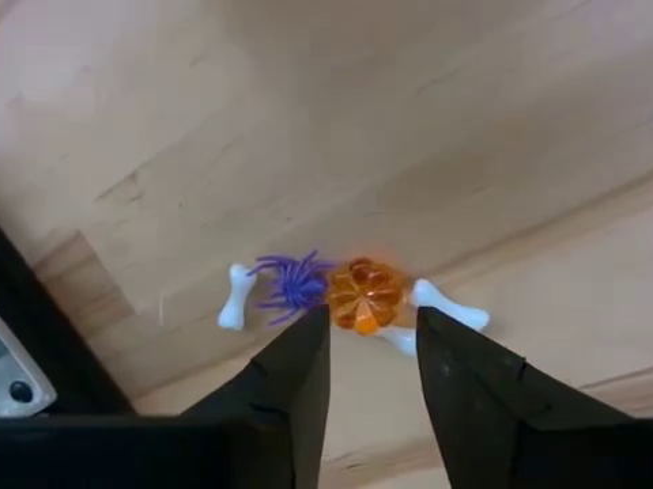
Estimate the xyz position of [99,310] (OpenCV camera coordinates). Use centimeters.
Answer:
(-9.4, 2.7, 18.4)

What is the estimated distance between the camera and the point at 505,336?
0.467 feet

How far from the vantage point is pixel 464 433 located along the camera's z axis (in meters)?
0.07

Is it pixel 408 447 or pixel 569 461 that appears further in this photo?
pixel 408 447

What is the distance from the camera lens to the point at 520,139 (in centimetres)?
12.2

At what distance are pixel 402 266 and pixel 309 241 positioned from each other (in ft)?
0.10

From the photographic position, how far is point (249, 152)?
14.4cm

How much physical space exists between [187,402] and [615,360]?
0.534ft

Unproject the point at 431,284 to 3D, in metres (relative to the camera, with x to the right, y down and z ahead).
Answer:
(0.034, 0.013, 0.143)

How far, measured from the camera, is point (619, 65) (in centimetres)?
11.1

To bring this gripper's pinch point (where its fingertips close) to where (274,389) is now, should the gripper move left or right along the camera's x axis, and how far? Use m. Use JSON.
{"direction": "left", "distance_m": 0.020}

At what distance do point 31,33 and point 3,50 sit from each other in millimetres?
15

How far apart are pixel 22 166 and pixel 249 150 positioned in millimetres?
95

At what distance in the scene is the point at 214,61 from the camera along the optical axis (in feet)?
0.45

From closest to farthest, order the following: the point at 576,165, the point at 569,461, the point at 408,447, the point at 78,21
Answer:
1. the point at 569,461
2. the point at 576,165
3. the point at 78,21
4. the point at 408,447

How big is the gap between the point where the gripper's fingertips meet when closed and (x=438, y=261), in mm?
42

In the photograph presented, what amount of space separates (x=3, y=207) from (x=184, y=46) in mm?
106

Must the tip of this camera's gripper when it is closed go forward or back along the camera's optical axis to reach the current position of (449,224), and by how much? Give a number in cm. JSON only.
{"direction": "forward", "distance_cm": 2.6}

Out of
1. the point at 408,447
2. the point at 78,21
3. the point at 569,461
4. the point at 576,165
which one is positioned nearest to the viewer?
the point at 569,461

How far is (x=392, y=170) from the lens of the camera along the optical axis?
134 millimetres

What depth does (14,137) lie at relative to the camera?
16.6 centimetres

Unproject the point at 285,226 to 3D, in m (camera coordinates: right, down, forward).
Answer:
(-0.014, -0.006, 0.149)

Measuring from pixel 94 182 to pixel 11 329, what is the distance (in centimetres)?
6.8

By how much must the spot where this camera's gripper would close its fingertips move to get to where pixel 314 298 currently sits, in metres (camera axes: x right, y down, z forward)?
(-0.016, -0.002, 0.042)

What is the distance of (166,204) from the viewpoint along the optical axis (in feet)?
0.52

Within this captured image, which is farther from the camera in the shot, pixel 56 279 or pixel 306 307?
pixel 56 279
